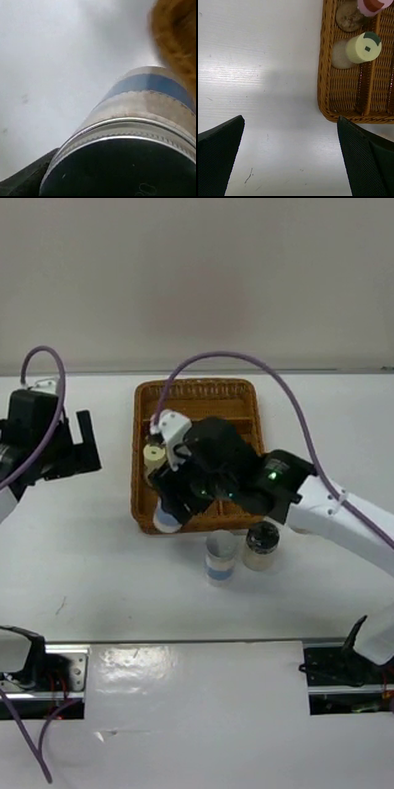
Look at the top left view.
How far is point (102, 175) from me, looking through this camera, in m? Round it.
0.10 m
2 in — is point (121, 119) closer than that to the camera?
no
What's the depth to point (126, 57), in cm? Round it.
37 cm
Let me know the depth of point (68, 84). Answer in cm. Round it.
38 cm
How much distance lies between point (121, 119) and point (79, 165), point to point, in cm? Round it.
2 cm
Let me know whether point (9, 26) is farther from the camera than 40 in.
no
